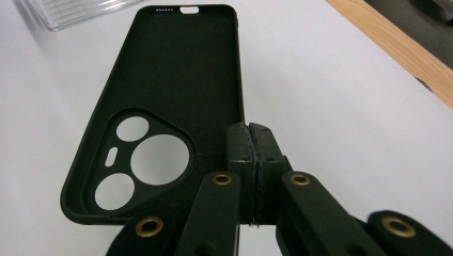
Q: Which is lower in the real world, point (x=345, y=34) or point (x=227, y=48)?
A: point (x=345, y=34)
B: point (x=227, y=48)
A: A
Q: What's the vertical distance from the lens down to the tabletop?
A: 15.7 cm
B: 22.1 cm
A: B
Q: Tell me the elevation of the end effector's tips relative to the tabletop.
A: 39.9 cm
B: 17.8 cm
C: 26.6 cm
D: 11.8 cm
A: D
